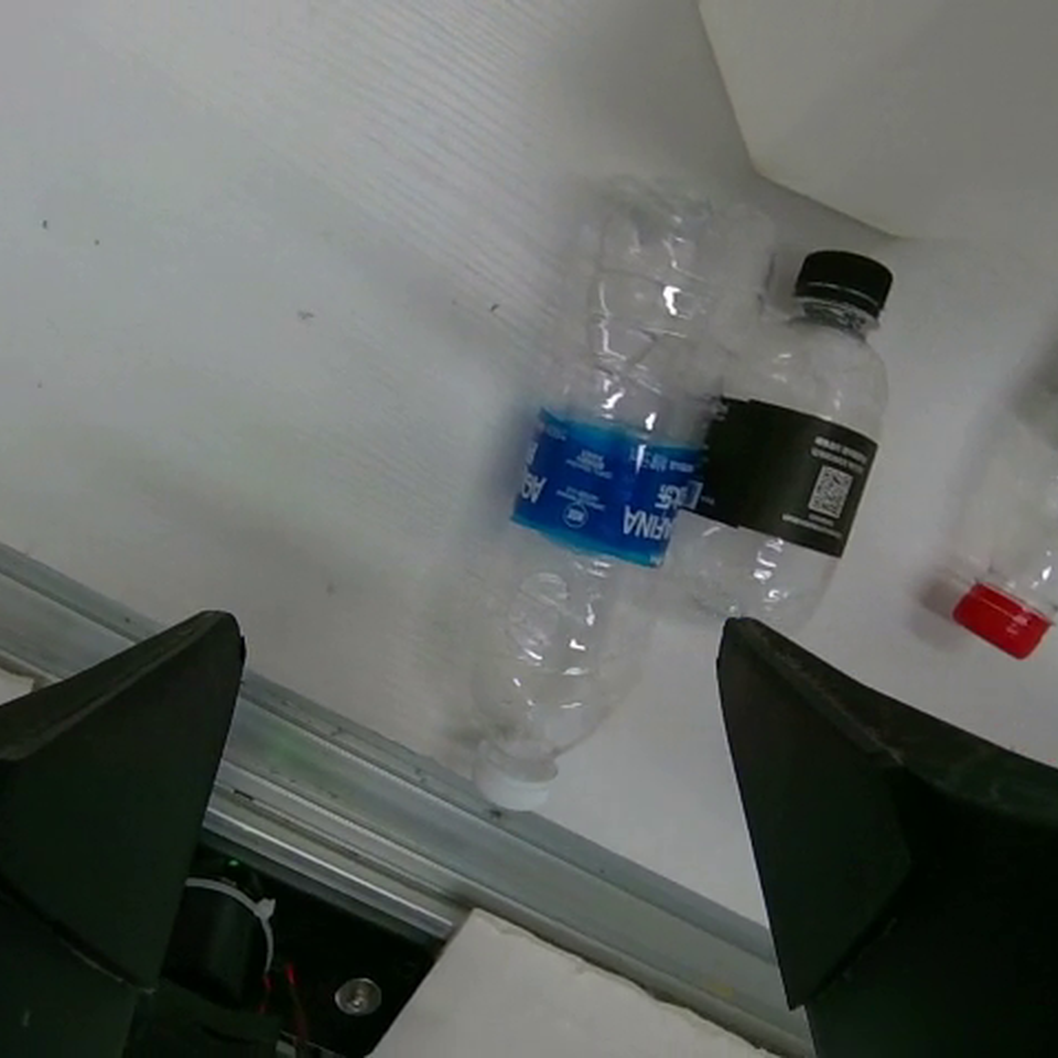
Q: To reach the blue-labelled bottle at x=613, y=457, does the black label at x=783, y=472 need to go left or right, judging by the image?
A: Left
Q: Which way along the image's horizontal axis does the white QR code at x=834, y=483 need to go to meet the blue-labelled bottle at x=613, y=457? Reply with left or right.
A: Left
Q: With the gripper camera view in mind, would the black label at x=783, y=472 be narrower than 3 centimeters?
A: No
